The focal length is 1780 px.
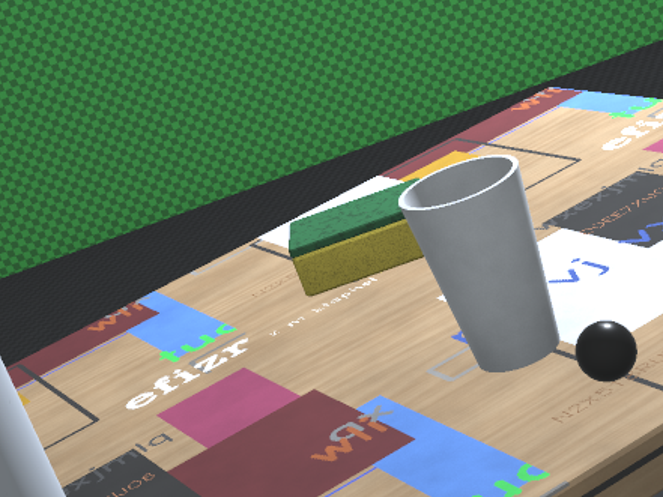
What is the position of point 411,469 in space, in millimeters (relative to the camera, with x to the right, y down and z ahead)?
(39, 108, 869)

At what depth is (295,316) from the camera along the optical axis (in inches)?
44.44

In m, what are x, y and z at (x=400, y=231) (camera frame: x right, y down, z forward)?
(0.044, -0.011, 1.135)

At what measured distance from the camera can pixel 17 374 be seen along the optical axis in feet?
4.005

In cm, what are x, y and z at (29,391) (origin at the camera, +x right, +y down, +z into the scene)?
(-19.9, 9.4, 118.0)

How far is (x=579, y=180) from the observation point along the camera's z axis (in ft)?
3.841

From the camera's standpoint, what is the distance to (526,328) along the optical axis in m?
0.923

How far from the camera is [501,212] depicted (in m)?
0.899

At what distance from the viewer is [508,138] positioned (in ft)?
4.310

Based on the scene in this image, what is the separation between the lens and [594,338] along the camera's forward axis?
2.835ft

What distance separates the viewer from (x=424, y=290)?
1.088 m

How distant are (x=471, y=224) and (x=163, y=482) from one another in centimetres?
22.3

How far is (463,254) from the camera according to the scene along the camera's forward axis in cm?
90.5
